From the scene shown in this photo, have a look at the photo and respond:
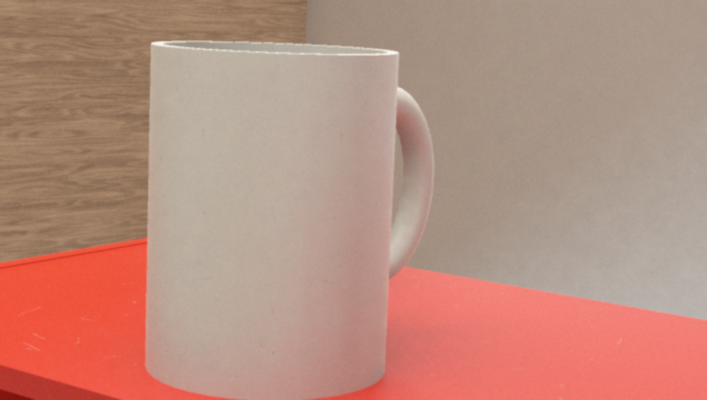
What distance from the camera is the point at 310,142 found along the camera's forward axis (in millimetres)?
352

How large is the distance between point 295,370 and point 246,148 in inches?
2.39

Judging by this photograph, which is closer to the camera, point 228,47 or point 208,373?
point 208,373

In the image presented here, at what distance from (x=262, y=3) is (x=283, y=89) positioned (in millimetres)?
3719

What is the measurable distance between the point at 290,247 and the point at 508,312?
14.2 cm

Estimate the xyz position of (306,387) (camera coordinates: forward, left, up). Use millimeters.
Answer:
(363, 13, -50)

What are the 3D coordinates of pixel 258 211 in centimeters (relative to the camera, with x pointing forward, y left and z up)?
(35.3, 2.5, -0.3)

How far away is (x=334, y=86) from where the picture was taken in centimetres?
35.3

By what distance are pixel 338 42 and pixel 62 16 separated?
872 millimetres

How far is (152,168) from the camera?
374 mm

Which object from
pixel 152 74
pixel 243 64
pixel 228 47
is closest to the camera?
pixel 243 64

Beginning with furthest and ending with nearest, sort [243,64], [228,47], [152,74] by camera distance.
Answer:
[228,47], [152,74], [243,64]

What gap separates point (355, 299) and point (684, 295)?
2980 millimetres

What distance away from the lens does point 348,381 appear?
37.0cm

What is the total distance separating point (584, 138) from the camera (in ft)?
11.21

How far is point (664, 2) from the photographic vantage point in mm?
3215

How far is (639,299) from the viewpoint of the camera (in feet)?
10.92

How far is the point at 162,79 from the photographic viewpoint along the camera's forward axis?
14.31 inches

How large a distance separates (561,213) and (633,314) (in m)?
3.04

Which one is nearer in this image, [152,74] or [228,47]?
[152,74]

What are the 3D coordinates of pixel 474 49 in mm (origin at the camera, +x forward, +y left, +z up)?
(3659, -328, 407)

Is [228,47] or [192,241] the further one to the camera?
[228,47]

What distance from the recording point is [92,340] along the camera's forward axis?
0.41 meters
